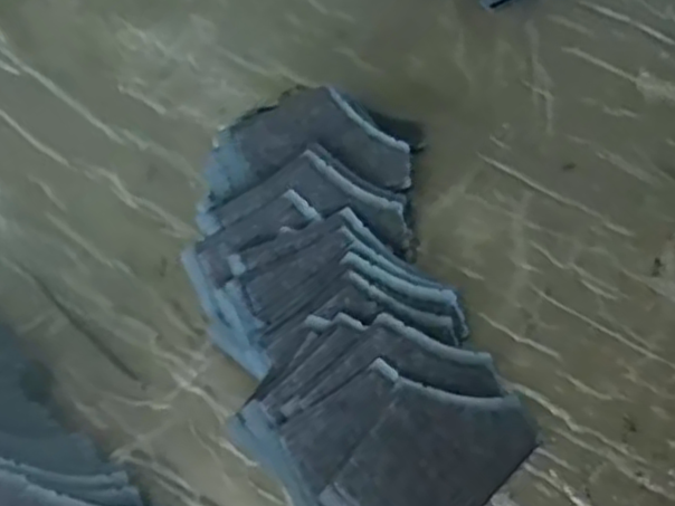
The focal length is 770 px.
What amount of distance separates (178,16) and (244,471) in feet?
1.153

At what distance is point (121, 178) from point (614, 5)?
38.0 cm

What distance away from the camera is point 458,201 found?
488 millimetres

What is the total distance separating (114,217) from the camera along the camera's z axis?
1.643 ft

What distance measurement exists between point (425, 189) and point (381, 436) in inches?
6.77

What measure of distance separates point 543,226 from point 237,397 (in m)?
0.211

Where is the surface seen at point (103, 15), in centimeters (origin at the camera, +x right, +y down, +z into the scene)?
(-17.3, -17.7, 59.6)

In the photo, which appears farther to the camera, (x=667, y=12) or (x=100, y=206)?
(x=667, y=12)

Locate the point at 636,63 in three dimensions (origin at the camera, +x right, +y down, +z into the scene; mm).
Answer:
(216, -138, 540)

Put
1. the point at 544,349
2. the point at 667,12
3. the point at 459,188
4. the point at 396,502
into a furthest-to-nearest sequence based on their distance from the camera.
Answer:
the point at 667,12, the point at 459,188, the point at 544,349, the point at 396,502

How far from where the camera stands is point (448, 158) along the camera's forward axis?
508 mm

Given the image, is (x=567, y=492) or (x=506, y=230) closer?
(x=567, y=492)

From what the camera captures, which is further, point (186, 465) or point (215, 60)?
point (215, 60)

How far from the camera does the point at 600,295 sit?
0.446 meters

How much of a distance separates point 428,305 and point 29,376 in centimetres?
21.9

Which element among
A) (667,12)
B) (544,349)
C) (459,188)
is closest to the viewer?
(544,349)

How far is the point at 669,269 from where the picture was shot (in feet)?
1.478

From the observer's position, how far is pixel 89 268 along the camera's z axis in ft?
1.586

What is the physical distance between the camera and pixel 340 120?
1.558ft

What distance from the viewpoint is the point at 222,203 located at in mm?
468

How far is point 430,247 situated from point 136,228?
184 mm

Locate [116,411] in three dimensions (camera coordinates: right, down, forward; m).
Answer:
(-0.120, 0.087, 0.434)

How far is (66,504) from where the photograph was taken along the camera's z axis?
0.388 metres
